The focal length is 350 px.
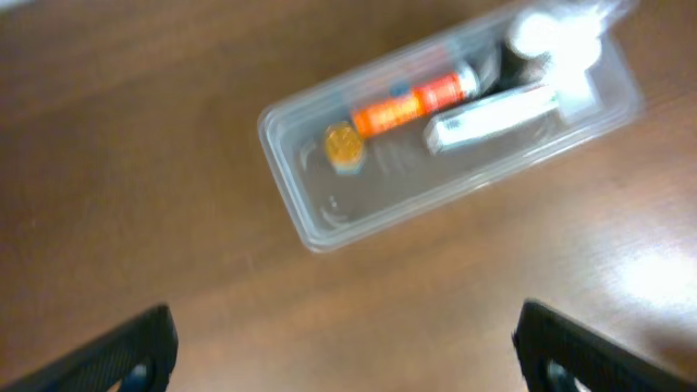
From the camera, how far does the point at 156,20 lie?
0.44 metres

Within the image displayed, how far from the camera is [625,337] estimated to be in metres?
0.39

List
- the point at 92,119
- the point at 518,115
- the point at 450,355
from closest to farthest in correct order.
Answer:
the point at 518,115 → the point at 450,355 → the point at 92,119

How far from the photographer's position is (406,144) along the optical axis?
1.355ft

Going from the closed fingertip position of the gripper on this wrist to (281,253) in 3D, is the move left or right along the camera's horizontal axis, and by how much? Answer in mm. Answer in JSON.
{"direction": "left", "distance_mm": 77}

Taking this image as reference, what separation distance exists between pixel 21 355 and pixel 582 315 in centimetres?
63.6

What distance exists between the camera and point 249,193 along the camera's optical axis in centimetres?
41.3

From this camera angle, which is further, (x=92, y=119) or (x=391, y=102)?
(x=92, y=119)

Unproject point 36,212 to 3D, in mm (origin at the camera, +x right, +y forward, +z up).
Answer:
(-372, 415, -19)

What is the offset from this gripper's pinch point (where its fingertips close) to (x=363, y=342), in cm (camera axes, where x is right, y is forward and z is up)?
(1.6, 29.9, -12.9)

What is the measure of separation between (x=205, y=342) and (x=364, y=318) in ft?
0.60

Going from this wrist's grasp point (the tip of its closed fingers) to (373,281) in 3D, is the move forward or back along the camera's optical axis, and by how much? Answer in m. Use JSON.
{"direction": "forward", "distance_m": 0.306}

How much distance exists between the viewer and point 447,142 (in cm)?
37.5

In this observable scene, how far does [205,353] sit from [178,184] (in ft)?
0.64

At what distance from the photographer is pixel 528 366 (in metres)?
0.09

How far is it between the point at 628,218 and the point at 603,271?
0.226 ft

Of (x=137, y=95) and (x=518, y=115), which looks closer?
(x=518, y=115)

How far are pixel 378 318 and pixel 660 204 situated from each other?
0.35 meters

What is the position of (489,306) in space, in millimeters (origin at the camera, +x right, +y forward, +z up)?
(157, 396, -123)

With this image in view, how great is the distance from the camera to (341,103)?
37.9 centimetres

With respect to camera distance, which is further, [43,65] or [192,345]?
[43,65]

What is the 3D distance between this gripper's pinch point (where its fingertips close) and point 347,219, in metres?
0.31

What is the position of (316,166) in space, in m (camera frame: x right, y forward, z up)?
(-0.039, 0.413, 0.036)

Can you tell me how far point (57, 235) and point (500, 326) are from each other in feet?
1.72

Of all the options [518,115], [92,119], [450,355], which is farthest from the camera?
[92,119]

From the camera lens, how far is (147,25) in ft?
1.43

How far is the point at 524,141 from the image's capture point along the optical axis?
1.351 feet
